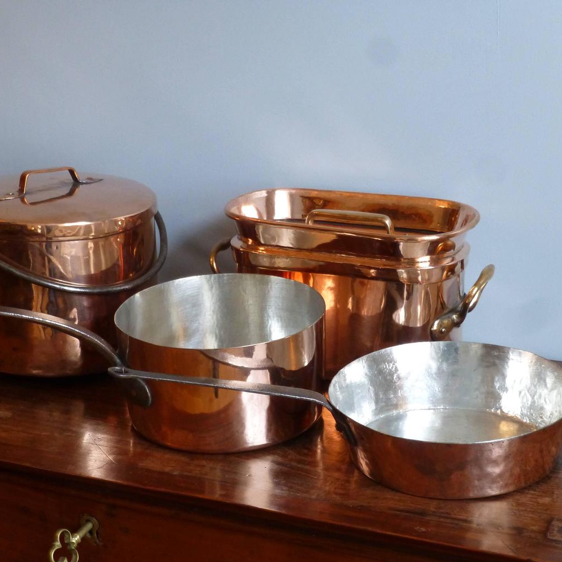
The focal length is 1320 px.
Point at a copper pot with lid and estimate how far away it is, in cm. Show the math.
Position in the image: (361, 263)
Opposite edges: (226, 214), (478, 295)
Size in the image = √((478 - 226)² + (295 - 214)²) = 265 px
Physical size ≈ 27.0 cm
Distance = focal length × physical size / size in the image = 1320 × 27.0 / 265 = 134.5 cm
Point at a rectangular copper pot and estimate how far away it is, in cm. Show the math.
Position in the image: (371, 295)
Opposite edges: (236, 268), (470, 308)
Size in the image = √((470 - 236)² + (308 - 268)²) = 237 px
Physical size ≈ 24.0 cm
Distance = focal length × physical size / size in the image = 1320 × 24.0 / 237 = 133.7 cm
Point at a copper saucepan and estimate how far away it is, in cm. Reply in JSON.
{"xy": [438, 414], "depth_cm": 127.5}
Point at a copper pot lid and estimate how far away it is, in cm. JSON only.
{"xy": [51, 205], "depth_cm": 136.6}
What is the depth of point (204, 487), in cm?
118.6
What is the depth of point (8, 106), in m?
1.632
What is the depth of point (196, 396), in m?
1.212
